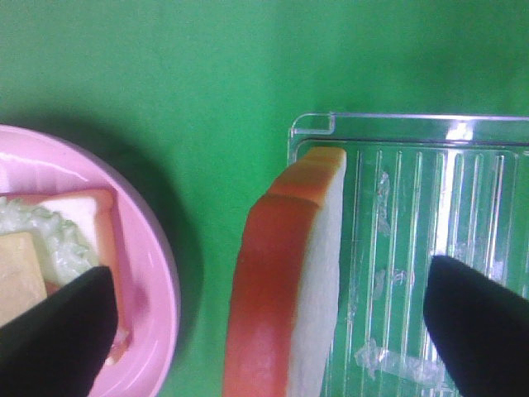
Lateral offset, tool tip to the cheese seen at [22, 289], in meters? 0.135 m to the left
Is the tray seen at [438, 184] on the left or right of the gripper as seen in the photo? Right
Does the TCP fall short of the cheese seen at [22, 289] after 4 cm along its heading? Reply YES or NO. YES
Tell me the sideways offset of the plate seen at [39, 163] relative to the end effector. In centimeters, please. 13.5 cm to the left
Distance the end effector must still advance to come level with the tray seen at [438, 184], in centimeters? Approx. 11.8 cm
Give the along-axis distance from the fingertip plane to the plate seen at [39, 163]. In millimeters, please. Approx. 145 mm
